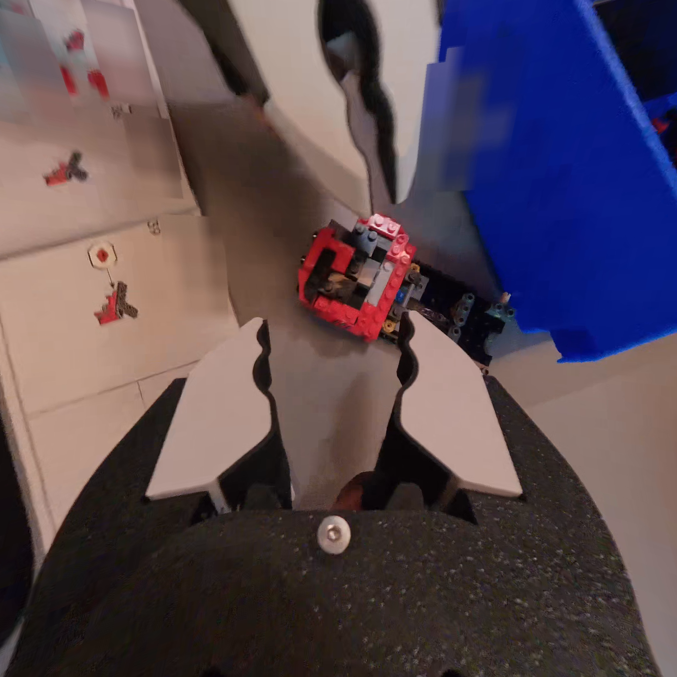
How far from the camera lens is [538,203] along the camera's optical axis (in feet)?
0.448

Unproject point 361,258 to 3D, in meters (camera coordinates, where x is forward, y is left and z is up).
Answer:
(0.162, -0.013, 0.046)

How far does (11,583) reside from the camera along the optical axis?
0.454ft

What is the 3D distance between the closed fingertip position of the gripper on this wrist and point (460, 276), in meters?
0.101

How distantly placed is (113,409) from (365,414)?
0.144 metres

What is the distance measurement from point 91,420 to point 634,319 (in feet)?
0.861

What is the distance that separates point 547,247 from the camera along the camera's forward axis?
14.0 centimetres

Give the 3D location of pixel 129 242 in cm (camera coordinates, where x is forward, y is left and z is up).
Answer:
(17.1, 12.6, 5.7)

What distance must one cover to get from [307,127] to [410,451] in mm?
111

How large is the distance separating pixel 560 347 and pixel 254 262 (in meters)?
0.183

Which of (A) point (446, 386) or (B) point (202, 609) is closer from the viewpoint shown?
(B) point (202, 609)

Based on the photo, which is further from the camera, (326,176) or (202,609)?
(326,176)

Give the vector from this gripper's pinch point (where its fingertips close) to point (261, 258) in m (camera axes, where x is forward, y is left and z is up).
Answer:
(0.036, 0.047, 0.041)

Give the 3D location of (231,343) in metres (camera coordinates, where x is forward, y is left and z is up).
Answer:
(0.105, 0.039, -0.002)

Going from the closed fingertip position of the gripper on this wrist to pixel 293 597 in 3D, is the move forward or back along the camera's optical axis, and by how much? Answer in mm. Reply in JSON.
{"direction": "back", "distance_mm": 101}

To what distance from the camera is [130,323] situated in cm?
16.6

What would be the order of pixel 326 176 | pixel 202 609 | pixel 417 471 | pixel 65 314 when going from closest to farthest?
pixel 202 609 < pixel 417 471 < pixel 326 176 < pixel 65 314

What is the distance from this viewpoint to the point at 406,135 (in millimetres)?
109

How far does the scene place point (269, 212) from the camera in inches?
7.24

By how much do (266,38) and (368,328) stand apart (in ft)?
0.403

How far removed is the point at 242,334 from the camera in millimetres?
110

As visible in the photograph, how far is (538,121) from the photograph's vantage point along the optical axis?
123 mm

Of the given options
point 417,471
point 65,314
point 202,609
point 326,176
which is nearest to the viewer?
point 202,609

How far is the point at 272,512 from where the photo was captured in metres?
0.053

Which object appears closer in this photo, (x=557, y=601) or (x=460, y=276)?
(x=557, y=601)

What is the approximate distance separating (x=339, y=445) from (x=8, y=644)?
0.624 ft

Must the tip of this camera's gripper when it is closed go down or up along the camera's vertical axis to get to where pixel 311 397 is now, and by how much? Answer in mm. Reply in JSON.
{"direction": "down", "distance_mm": 46}
